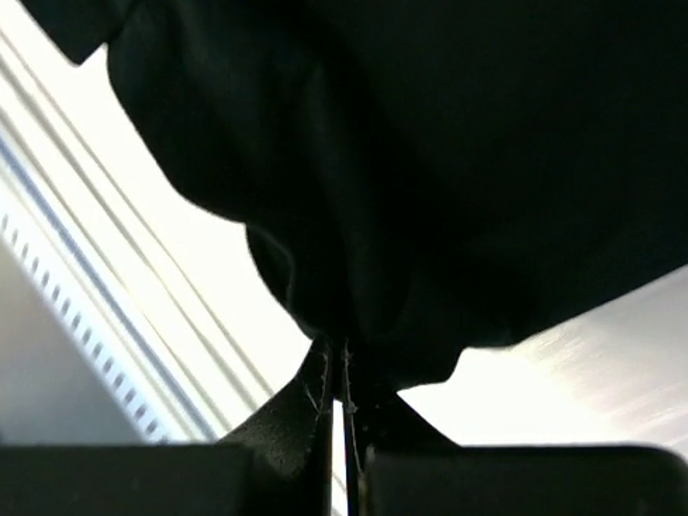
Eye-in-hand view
Question: What's the camera depth reading for the black t-shirt at <488, 113>? No need to be exact. Tell me briefly.
Answer: The black t-shirt at <488, 113> sits about 6 in away.

Question: Depth of pixel <231, 284> from the viewer? No need to be exact. Tell me briefly.
Answer: About 9 in from the camera.

Question: Is the gap between the camera and pixel <58, 134> smaller than 7 in? Yes or no?
Answer: no

